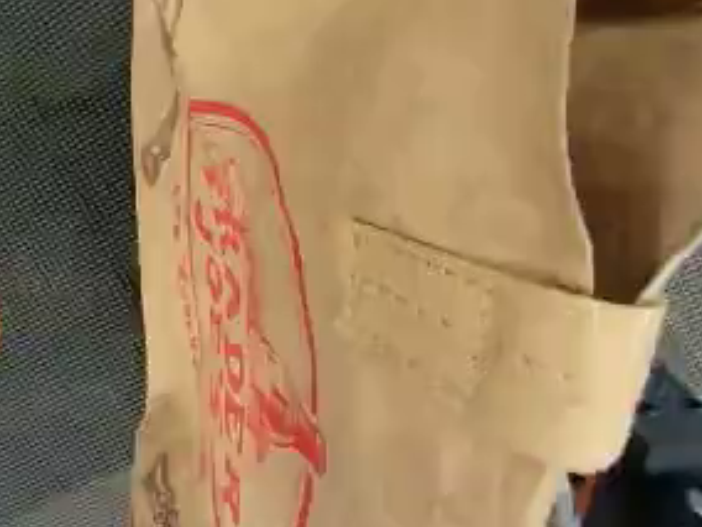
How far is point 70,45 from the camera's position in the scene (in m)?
0.35

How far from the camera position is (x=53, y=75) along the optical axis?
35.9cm

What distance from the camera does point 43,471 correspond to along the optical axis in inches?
18.06

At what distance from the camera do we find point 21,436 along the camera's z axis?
0.45 metres

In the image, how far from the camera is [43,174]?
38.1 centimetres

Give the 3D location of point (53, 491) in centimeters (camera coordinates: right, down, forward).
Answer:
(-23.5, 18.0, 46.4)

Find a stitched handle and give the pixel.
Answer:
(500, 330)

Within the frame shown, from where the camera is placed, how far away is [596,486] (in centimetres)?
13.9

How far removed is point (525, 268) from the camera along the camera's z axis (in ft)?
0.30

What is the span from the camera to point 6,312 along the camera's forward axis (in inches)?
16.34
